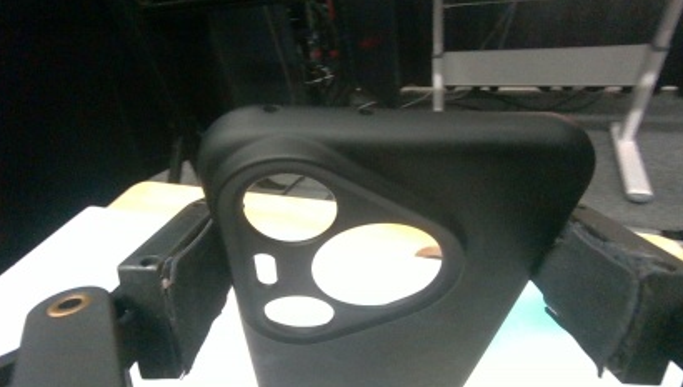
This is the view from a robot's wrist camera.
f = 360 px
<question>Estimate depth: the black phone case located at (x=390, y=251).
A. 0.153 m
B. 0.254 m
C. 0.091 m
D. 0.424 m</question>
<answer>D.</answer>
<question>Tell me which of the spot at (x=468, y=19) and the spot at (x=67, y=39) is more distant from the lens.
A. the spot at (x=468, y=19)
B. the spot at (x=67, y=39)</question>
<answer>A.</answer>
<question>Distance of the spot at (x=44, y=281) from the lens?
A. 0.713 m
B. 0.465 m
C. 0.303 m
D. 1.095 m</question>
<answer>B.</answer>
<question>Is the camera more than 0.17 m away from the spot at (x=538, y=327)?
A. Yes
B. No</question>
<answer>A.</answer>
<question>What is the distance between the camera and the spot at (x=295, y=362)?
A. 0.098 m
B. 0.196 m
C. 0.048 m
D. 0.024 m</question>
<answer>A.</answer>
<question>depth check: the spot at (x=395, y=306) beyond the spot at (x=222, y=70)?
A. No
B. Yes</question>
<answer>A.</answer>
